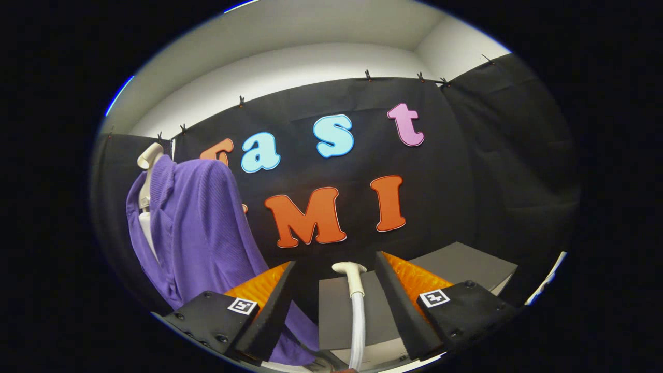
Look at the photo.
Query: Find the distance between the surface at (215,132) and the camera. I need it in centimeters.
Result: I'd say 82.4 cm.
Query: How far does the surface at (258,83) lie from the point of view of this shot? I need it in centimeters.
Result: It's about 99.2 cm away.
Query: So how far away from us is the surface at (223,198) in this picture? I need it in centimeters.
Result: 19.2 cm.
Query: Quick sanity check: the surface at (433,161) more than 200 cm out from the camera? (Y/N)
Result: N
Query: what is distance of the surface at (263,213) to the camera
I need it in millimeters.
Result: Close to 820 mm.
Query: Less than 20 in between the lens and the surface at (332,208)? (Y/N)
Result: N
